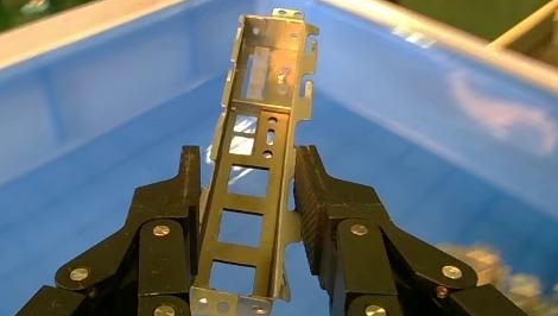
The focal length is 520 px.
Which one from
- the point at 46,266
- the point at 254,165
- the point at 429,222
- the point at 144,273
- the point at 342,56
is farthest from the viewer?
the point at 342,56

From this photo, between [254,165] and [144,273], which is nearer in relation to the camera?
[144,273]

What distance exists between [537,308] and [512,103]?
144 mm

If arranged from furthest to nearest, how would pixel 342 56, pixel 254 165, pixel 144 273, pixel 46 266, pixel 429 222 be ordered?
1. pixel 342 56
2. pixel 429 222
3. pixel 46 266
4. pixel 254 165
5. pixel 144 273

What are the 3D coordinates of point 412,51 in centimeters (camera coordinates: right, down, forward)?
(9.5, -7.7, 38.6)

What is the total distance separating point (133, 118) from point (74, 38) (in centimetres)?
8.1

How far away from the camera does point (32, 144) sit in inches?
13.05

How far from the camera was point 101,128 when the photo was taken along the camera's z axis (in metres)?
0.372

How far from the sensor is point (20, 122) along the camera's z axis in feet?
1.044

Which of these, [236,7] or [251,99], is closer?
[251,99]

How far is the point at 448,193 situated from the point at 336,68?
13.7 centimetres

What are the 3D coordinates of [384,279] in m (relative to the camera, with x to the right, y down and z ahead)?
(0.020, 0.024, 0.103)

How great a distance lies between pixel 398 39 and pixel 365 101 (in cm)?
5.8

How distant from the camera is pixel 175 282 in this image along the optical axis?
99 mm

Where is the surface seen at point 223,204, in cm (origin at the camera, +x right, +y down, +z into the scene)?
(-1.7, 1.4, 15.7)

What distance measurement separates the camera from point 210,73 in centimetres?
44.6

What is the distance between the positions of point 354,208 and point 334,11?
0.313m

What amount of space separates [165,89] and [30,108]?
117 mm

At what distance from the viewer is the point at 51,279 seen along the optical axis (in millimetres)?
276

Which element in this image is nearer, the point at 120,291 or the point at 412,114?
the point at 120,291

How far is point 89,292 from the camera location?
0.326 ft

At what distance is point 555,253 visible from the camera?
1.089 ft

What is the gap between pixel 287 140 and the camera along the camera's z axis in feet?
0.562
